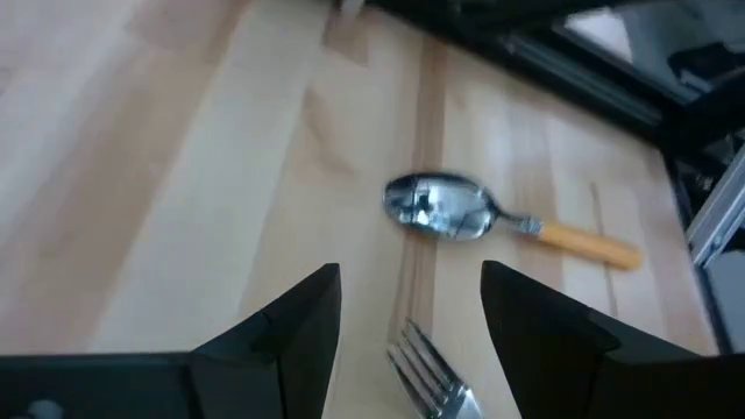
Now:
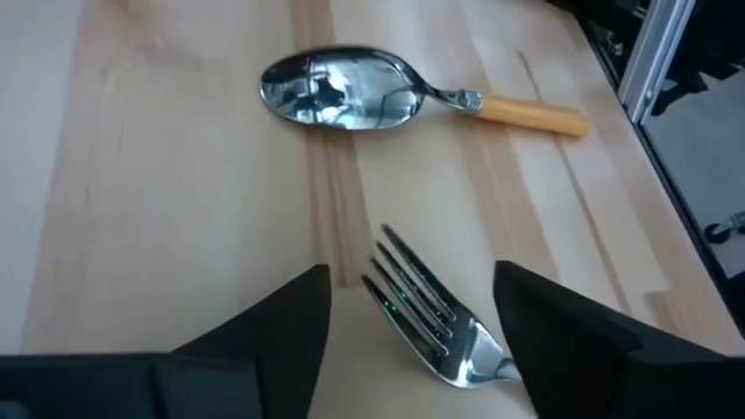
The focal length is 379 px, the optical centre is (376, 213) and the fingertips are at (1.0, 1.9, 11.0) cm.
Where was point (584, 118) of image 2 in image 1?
[640, 252]
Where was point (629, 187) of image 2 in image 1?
[668, 317]
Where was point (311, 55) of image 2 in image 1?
[419, 177]
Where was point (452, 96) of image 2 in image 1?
[519, 220]
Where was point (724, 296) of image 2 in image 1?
out of view
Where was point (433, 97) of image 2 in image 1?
[504, 219]
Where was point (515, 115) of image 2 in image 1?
[570, 242]
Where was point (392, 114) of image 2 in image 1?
[469, 227]
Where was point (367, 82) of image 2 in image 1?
[455, 201]
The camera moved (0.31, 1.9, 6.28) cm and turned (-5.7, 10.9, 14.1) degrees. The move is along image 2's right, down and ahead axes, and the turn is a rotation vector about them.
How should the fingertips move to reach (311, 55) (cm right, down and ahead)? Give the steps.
Match in image 1: (419, 177)
Lens distortion: small
Corrected for the turn = (419, 177) rotated by (5.7, -10.9, -14.1) degrees = (333, 138)
Parallax in y = 138 - 55 = 83 px
Pixels from centre = 138 - 213 = -75 px
Depth = (focal length · move down - pixels from centre · move ahead) / parallax = (379 · 1.9 - (-75) · 6.28) / 83 = (720.1 - (-471)) / 83 = 1191.1 / 83 = 14.4 cm
Right of the camera = (x - centre x) · depth / focal length = (311 - 376) · 14.4 / 379 = -2.5 cm
Down from the camera = (y - centre y) · depth / focal length = (55 - 213) · 14.4 / 379 = -6.0 cm
Offset = (right, down, depth) - fingertips = (-2.5, -6.0, 14.4) - (1.0, 1.9, 11.0) = (-3.5, -7.9, 3.4) cm
Is that point where the fingertips would close? no
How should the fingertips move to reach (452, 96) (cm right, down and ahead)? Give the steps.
Match in image 1: (519, 220)
Lens distortion: small
Corrected for the turn = (519, 220) rotated by (5.7, -10.9, -14.1) degrees = (436, 158)
Parallax in y = 158 - 96 = 62 px
Pixels from centre = 158 - 213 = -55 px
Depth = (focal length · move down - pixels from centre · move ahead) / parallax = (379 · 1.9 - (-55) · 6.28) / 62 = (720.1 - (-345.4)) / 62 = 1065.5 / 62 = 17.2 cm
Right of the camera = (x - centre x) · depth / focal length = (452 - 376) · 17.2 / 379 = 3.4 cm
Down from the camera = (y - centre y) · depth / focal length = (96 - 213) · 17.2 / 379 = -5.3 cm
Offset = (right, down, depth) - fingertips = (3.4, -5.3, 17.2) - (1.0, 1.9, 11.0) = (2.4, -7.2, 6.2) cm
Is that point where the fingertips would close? no
